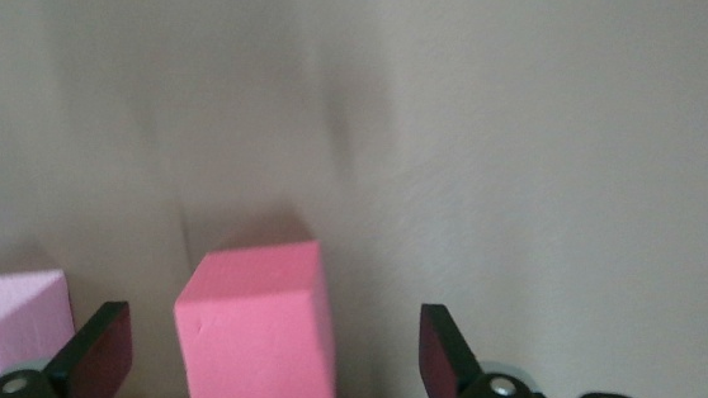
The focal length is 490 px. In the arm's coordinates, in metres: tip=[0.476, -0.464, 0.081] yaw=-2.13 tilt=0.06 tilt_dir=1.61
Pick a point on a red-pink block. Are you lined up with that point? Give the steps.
Red-pink block: pixel (253, 311)
Spot straight below the gripper: (285, 285)
Offset right in the image ~ -0.013 m
Offset up in the image ~ -0.008 m
Image right, in the arm's axes = (cos(yaw), sin(yaw)) = (cos(-2.13), sin(-2.13)) = (-0.531, -0.848)
Image up, in the arm's axes = (-sin(yaw), cos(yaw)) = (0.848, -0.531)
Move = offset right * image right + offset up * image up = -0.013 * (-0.531, -0.848) + (-0.008) * (0.848, -0.531) = (0.000, 0.015) m
New position = tip + move = (0.476, -0.464) + (0.000, 0.015) = (0.476, -0.449) m
Distance to move = sqrt(0.000**2 + 0.015**2) = 0.015 m
Lined up (within 0.02 m)? 0.015 < 0.02, so yes
